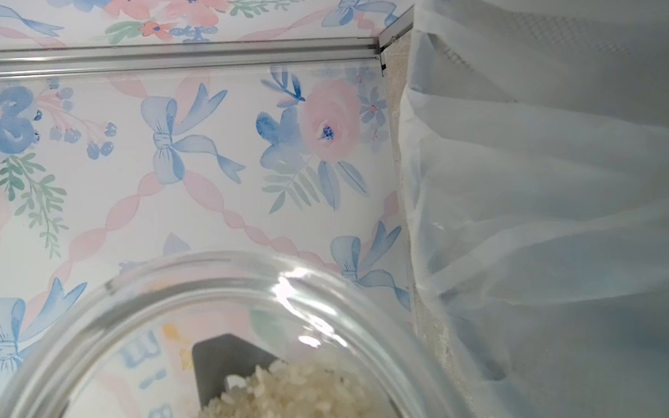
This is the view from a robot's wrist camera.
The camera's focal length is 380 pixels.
What is the depth value of point column 61, row 375? Use inches. Answer in a sentence. Answer: The camera's distance to point column 61, row 375 comes out to 2.5 inches.
What distance is point column 444, row 45 from the camera at? Use inches. Answer in a sentence. Answer: Judging by eye, point column 444, row 45 is 8.0 inches from the camera.
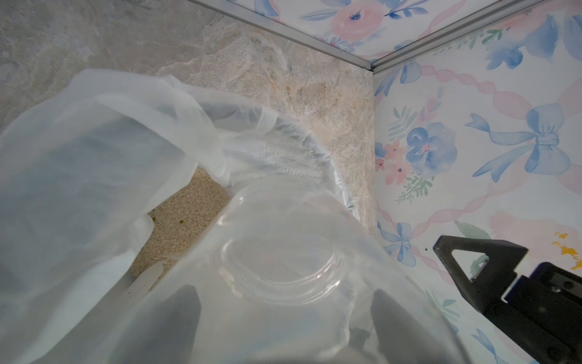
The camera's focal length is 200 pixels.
What is the depth value of point column 322, row 31? Use inches. Answer in a sentence. Answer: The camera's distance to point column 322, row 31 comes out to 19.9 inches.
What distance is point column 465, row 185 from the camera at? Use inches. Answer in a sentence. Answer: Judging by eye, point column 465, row 185 is 21.9 inches from the camera.
